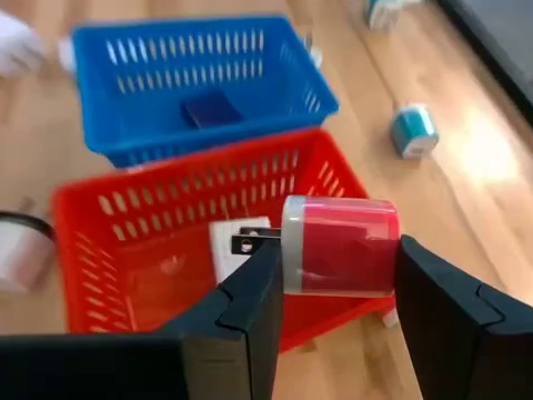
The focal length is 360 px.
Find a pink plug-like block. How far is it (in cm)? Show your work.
Location: (339, 259)
Opposite edges: (338, 295), (342, 198)
Apparent size = √((342 - 338)² + (295 - 198)²) = 97 px
Actual size ≈ 3.0 cm
Distance = focal length · actual size / apparent size = 360 · 3.0 / 97 = 11.1 cm
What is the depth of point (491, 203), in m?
0.303
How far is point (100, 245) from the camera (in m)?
0.200
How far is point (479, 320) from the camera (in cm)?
6.1
